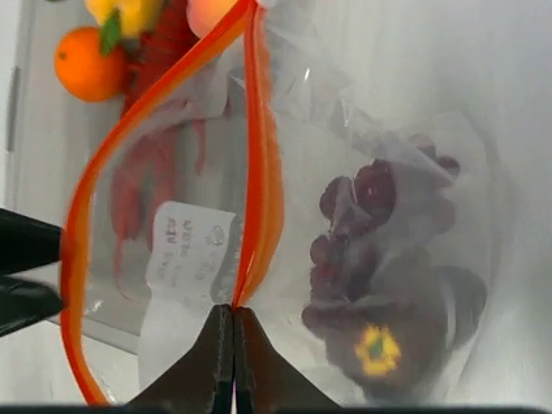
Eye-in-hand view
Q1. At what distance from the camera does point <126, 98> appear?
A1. 57.2 centimeters

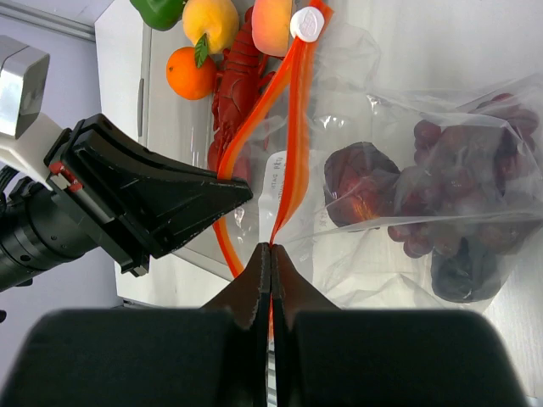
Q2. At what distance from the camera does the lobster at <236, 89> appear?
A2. 44.2 centimeters

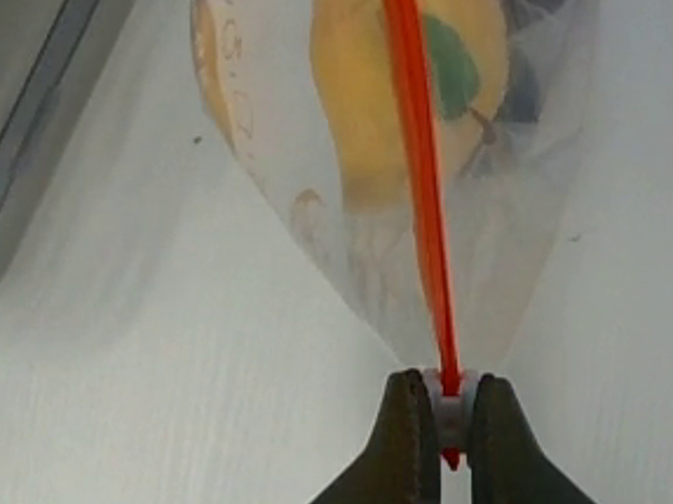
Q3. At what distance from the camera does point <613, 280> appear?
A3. 41.1 centimeters

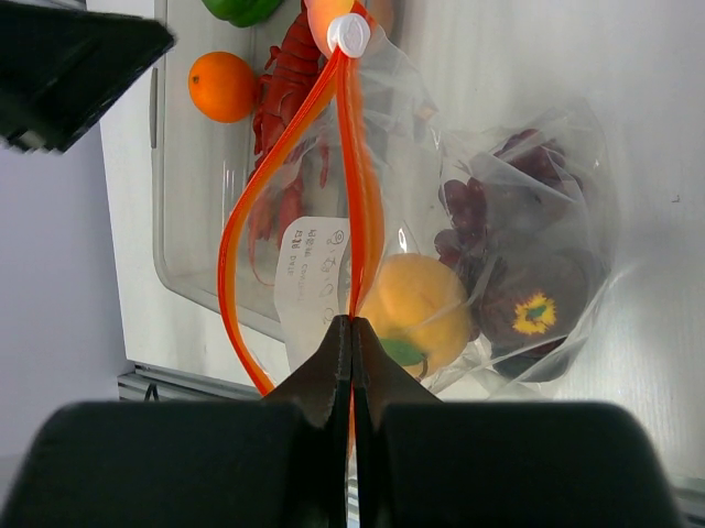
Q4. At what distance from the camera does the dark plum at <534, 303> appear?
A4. 22.6 centimeters

